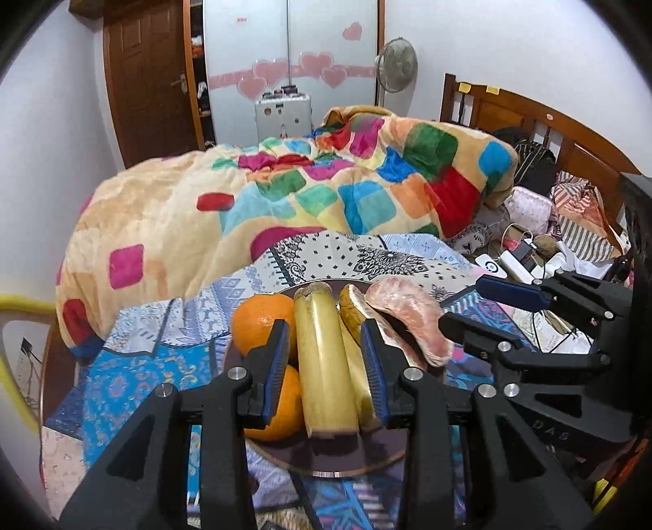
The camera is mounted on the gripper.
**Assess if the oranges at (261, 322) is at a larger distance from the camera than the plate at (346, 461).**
Yes.

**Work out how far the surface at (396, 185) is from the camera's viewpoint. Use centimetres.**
The depth is 54 centimetres.

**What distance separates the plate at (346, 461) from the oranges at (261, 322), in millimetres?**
About 125 millimetres apart.

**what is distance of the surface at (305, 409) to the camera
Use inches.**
Somewhere near 5 inches.

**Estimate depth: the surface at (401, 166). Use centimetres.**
I'd estimate 60 centimetres.

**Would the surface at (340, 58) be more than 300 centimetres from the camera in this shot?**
No.

